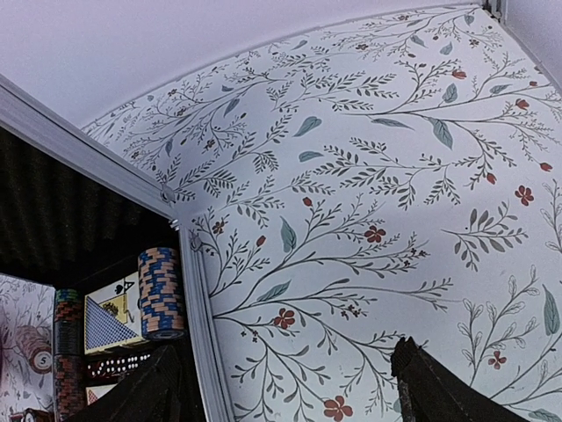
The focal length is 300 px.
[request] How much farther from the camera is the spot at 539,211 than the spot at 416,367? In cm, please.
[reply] about 9.4 cm
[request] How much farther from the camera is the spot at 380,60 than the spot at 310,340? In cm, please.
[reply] about 11.0 cm
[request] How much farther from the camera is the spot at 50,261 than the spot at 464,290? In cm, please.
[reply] about 8.1 cm
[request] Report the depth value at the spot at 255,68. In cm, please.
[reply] about 38.1 cm
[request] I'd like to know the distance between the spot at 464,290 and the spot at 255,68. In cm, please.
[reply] about 36.3 cm
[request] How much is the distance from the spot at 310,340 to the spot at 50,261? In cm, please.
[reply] about 27.7 cm
